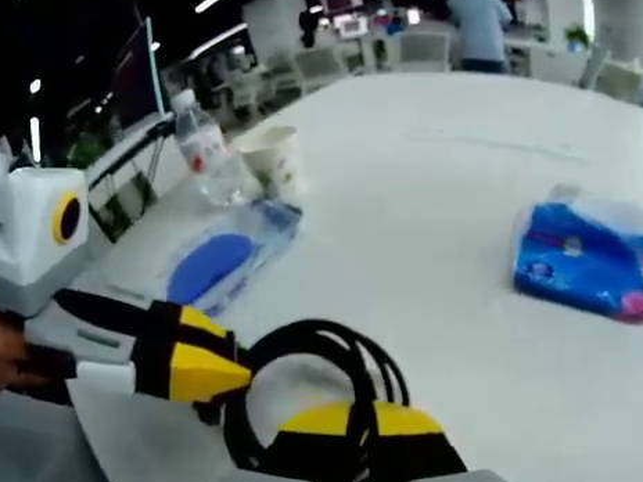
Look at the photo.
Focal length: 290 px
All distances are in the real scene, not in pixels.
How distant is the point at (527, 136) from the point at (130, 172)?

2050 mm.

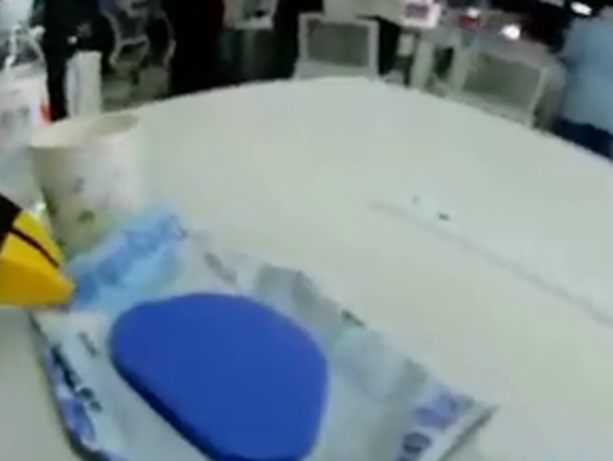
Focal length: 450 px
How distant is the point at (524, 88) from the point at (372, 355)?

2379 mm.

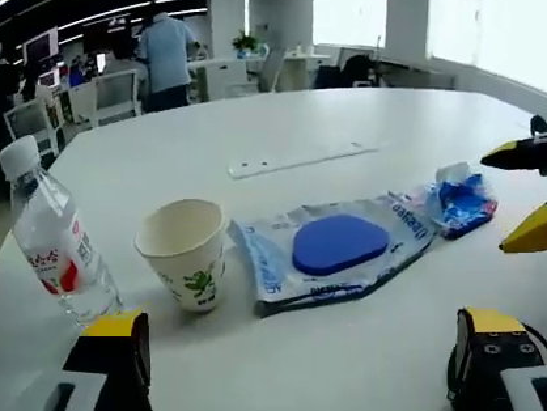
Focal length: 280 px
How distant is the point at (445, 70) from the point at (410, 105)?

1908 mm.

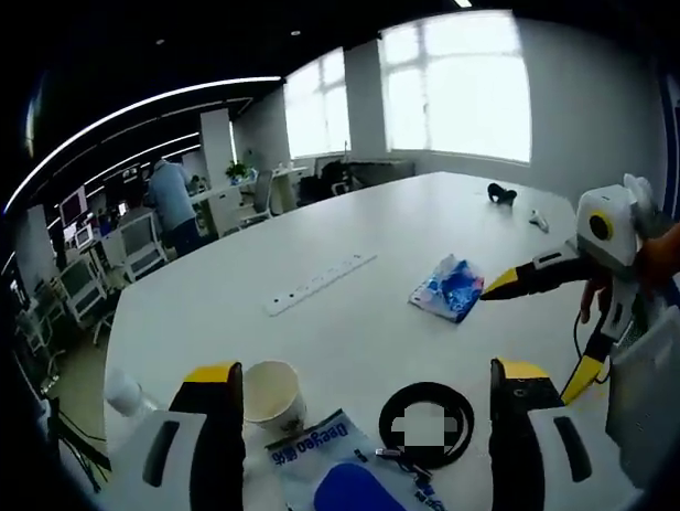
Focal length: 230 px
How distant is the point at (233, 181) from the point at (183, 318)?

3176 mm.

